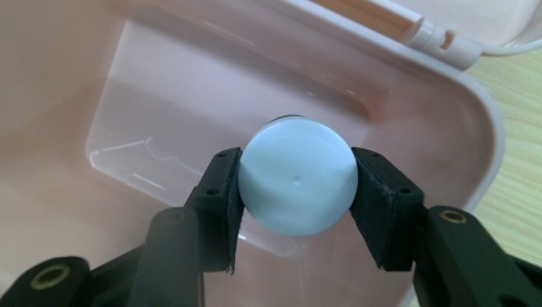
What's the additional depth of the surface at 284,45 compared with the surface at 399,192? 130 millimetres
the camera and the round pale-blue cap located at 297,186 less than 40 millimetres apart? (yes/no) no
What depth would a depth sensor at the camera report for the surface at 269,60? 208 millimetres
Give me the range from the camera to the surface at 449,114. 105 millimetres
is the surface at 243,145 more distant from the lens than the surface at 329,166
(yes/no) yes
